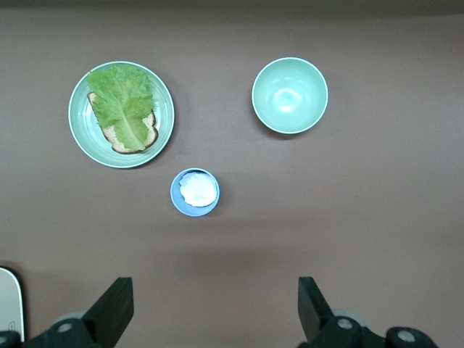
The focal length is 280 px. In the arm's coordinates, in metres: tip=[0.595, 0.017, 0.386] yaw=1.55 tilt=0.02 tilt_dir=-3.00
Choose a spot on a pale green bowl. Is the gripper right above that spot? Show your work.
Pale green bowl: at (291, 90)
Spot straight below the gripper: (230, 194)
Offset right in the picture: about 0.121 m
Offset up in the picture: about 0.198 m
Picture right, in the arm's axes = (cos(yaw), sin(yaw)) = (cos(1.55), sin(1.55)) = (0.021, 1.000)
Picture up, in the arm's axes = (-sin(yaw), cos(yaw)) = (-1.000, 0.021)
Move = offset right * picture right + offset up * picture up = 0.121 * (0.021, 1.000) + 0.198 * (-1.000, 0.021) = (-0.195, 0.125) m
Goal = tip + move = (0.595, 0.017) + (-0.195, 0.125) = (0.400, 0.142) m
Length of the move = sqrt((-0.195)^2 + 0.125^2) = 0.232 m
Lined up (within 0.02 m)? 0.232 >= 0.02, so no
